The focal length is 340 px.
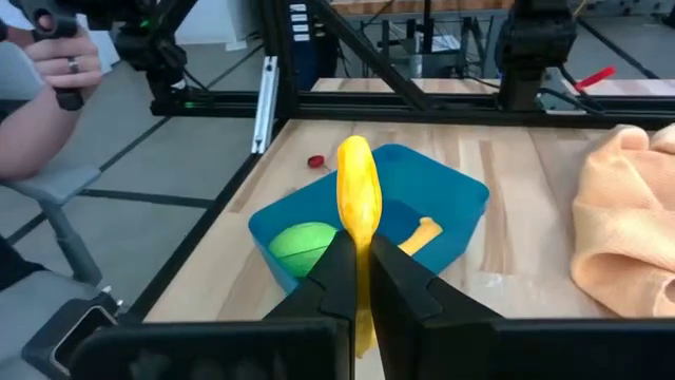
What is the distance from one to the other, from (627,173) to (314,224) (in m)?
0.325

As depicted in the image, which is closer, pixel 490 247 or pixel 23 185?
pixel 490 247

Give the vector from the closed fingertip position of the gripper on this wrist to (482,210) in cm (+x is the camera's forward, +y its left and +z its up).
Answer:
(18.3, -11.5, 0.0)

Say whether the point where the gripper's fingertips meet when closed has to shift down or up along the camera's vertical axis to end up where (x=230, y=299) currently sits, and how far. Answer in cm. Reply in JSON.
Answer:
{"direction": "down", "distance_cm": 8.1}

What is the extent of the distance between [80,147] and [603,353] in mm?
2960

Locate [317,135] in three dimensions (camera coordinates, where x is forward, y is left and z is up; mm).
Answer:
(532, 27, 82)

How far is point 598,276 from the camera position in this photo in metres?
0.278

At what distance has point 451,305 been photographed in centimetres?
6.2

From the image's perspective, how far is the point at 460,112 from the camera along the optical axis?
1.686 ft

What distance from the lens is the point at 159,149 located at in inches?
88.58

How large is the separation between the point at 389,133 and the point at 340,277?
18.27 inches

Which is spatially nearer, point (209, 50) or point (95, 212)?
point (95, 212)

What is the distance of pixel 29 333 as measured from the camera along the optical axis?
52.7 centimetres

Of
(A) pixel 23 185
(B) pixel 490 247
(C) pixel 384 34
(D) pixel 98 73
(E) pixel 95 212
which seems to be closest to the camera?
(B) pixel 490 247

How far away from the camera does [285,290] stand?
0.303 meters

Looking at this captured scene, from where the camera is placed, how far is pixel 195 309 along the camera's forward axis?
0.302 m

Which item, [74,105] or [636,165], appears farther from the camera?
[74,105]

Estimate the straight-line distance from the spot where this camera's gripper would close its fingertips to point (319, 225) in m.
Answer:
0.202

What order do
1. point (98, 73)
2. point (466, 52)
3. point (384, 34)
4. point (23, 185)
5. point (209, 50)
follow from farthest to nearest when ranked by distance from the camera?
1. point (209, 50)
2. point (384, 34)
3. point (466, 52)
4. point (23, 185)
5. point (98, 73)

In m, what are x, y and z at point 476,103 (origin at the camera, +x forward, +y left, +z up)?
(0.535, -0.220, 0.132)

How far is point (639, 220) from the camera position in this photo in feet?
0.969

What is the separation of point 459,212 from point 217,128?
2346mm

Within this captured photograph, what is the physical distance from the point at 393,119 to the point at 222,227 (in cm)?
30.9

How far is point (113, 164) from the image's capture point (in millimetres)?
2148

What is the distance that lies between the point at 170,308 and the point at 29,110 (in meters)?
0.508

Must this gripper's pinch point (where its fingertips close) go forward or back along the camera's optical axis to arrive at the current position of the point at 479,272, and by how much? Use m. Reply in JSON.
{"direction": "forward", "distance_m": 0.198}

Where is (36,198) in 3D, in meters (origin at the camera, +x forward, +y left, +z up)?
(0.636, 0.560, -0.020)
